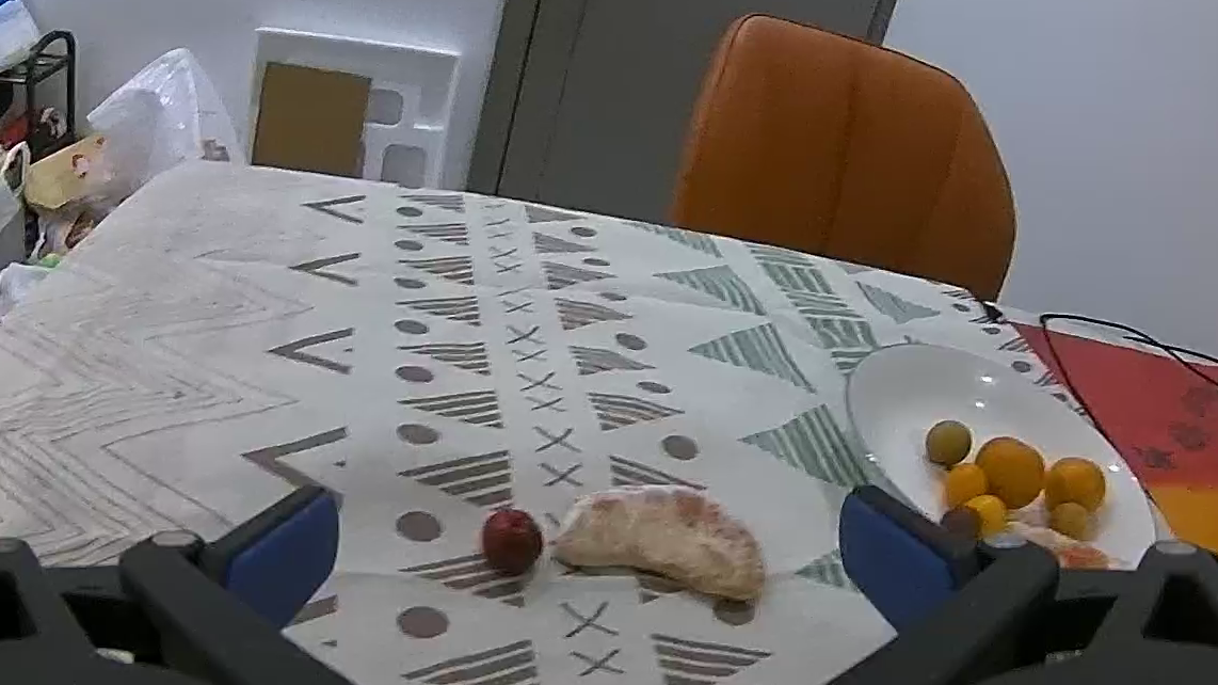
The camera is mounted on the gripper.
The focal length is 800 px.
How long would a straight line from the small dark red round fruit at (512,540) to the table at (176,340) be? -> 20.1 cm.
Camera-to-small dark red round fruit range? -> 29.3 cm.
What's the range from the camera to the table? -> 35.7 cm.
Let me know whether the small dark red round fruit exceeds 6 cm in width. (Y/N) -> N.
